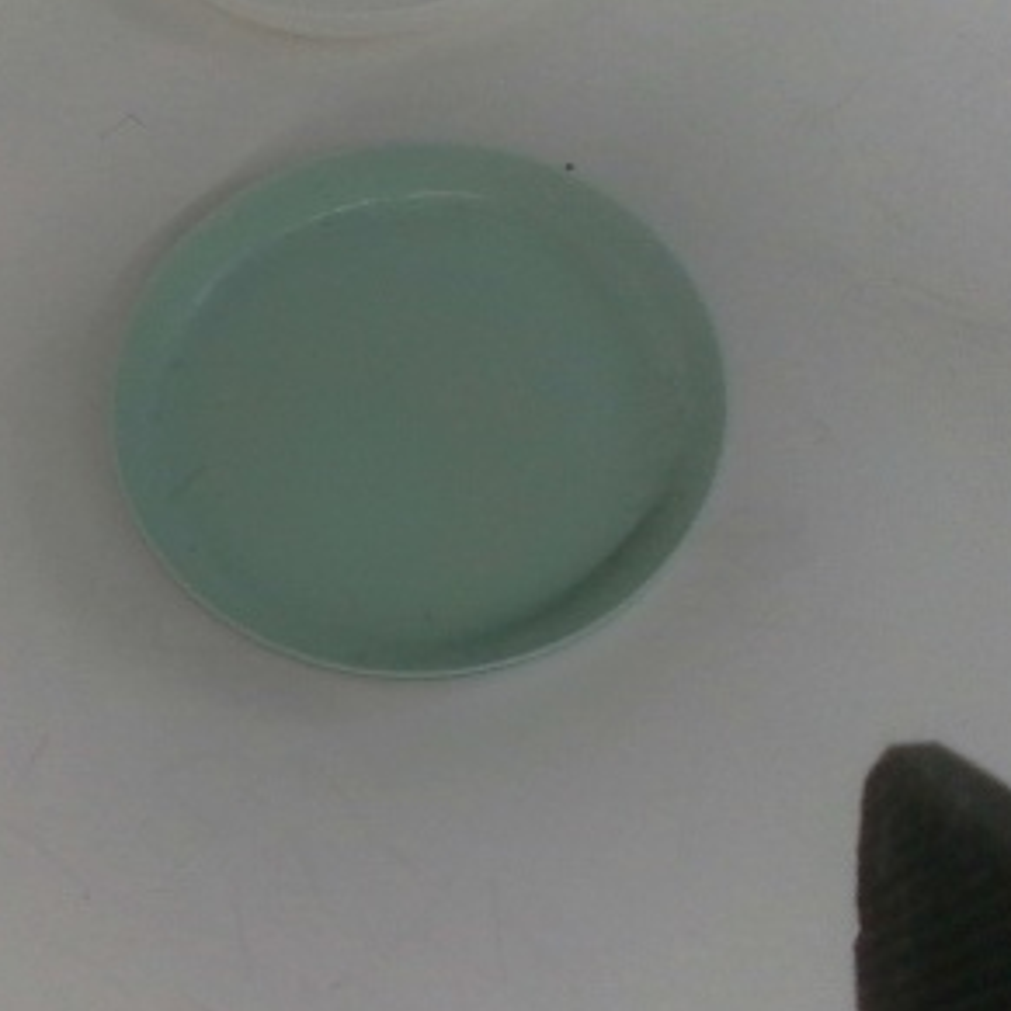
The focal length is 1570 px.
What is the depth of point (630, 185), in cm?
55.2
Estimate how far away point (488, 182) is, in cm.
54.6
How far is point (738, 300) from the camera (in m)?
0.523
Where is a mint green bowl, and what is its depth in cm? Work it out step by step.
Location: (422, 394)
Edge pixels: (116, 411), (720, 411)
Span in the image = 720 - 116 = 604 px
Physical span ~ 19.0 cm
Distance = focal length * physical span / span in the image = 1570 * 19.0 / 604 = 49.4 cm
